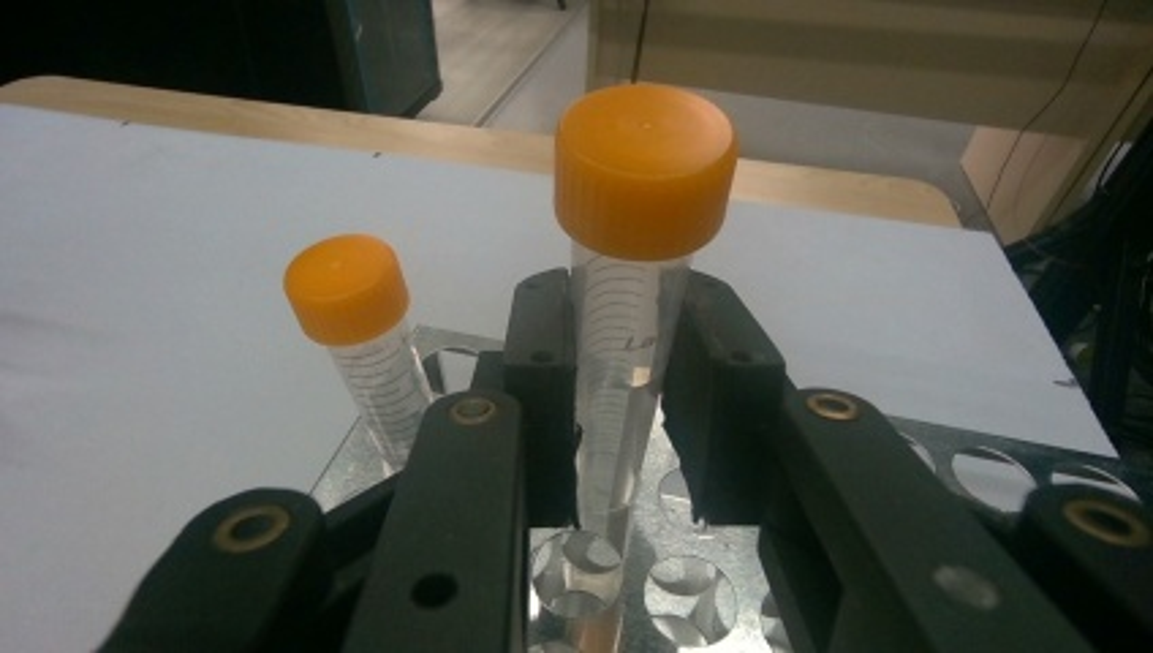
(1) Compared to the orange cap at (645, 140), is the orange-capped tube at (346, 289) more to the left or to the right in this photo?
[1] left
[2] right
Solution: [1]
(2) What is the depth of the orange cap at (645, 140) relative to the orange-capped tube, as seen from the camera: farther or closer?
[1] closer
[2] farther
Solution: [1]
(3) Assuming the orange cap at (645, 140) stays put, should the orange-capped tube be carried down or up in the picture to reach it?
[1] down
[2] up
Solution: [2]
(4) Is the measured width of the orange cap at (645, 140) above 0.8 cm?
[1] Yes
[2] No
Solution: [1]
